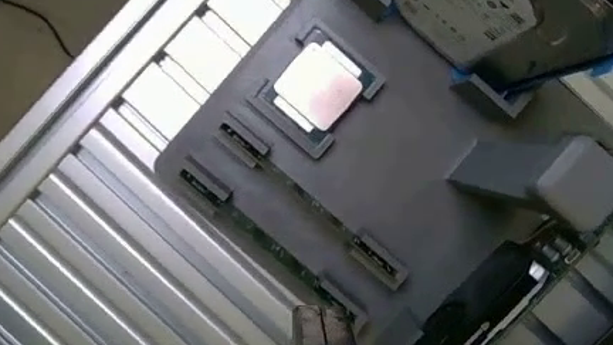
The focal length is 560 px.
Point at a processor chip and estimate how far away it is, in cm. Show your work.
Pixel: (321, 85)
Edges: (291, 118), (346, 55)
Span in the image = √((346 - 291)² + (118 - 55)²) = 84 px
Physical span ≈ 5.0 cm
Distance from the camera = focal length · physical span / span in the image = 560 · 5.0 / 84 = 33.3 cm
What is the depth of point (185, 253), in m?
0.363
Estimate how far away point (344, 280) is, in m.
0.350
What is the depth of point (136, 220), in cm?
36.2
